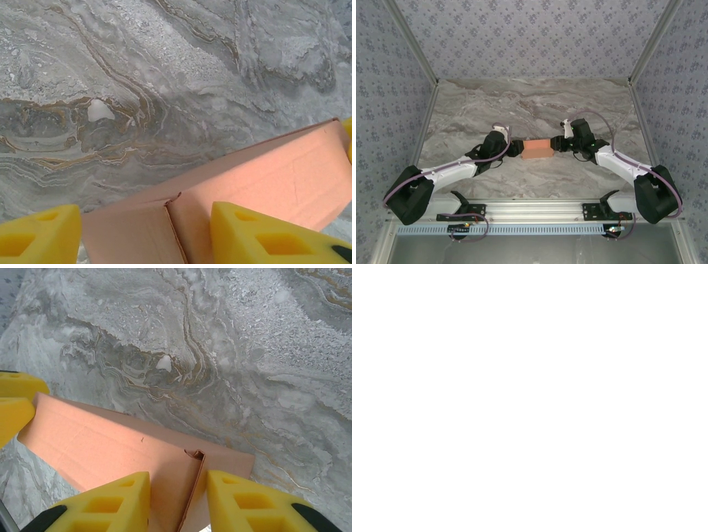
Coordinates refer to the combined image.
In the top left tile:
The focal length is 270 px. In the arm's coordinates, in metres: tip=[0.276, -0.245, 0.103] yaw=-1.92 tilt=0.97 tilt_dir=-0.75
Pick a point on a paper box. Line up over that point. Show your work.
Paper box: at (273, 173)
Spot straight below the gripper: (135, 220)
Error right in the picture ≈ 0.061 m
Error up in the picture ≈ 0.020 m
Picture right, in the arm's axes = (cos(yaw), sin(yaw)) = (cos(-1.92), sin(-1.92)) = (-0.342, -0.940)
Picture up, in the arm's axes = (-sin(yaw), cos(yaw)) = (0.940, -0.342)
Move = error right × picture right + error up × picture up = 0.061 × (-0.342, -0.940) + 0.020 × (0.940, -0.342) = (-0.002, -0.064) m
Target = tip + move = (0.276, -0.245) + (-0.002, -0.064) = (0.274, -0.309) m
Distance to move = √((-0.002)² + (-0.064)²) = 0.064 m
Lined up already (within 0.02 m)? 0.064 ≥ 0.02, so no
